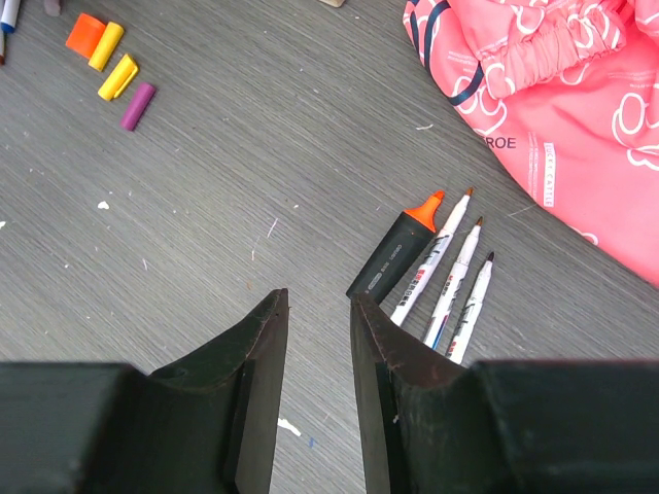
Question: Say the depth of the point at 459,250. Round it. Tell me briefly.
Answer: The point at 459,250 sits 11 inches from the camera.

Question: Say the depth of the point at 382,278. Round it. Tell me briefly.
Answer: The point at 382,278 sits 11 inches from the camera.

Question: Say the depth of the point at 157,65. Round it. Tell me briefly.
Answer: The point at 157,65 sits 13 inches from the camera.

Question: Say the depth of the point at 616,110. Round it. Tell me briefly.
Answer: The point at 616,110 sits 10 inches from the camera.

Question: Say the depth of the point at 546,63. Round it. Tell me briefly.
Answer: The point at 546,63 sits 10 inches from the camera.

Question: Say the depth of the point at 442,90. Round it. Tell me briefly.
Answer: The point at 442,90 sits 11 inches from the camera.

